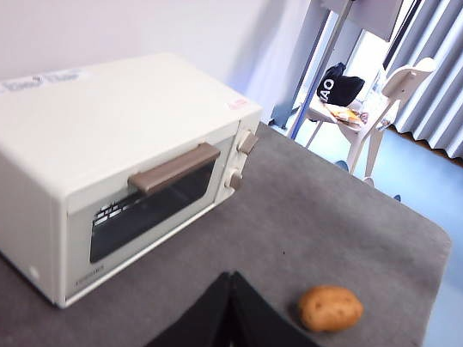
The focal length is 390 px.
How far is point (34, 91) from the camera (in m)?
0.46
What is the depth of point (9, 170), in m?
0.39
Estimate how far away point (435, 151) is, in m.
3.15
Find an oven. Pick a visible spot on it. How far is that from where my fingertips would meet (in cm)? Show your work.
Where the fingertips would meet: pixel (232, 300), depth: about 12.3 cm
Oven: pixel (95, 164), depth: about 39.3 cm
Forward = object depth - fingertip depth = 39.3 - 12.3 = 27.0 cm
Right of the fingertips: about -13.6 cm
Down from the fingertips: about -7.2 cm
Distance = sqrt(forward^2 + right^2 + down^2) = sqrt(27.0^2 + (-13.6)^2 + (-7.2)^2) = 31.1 cm
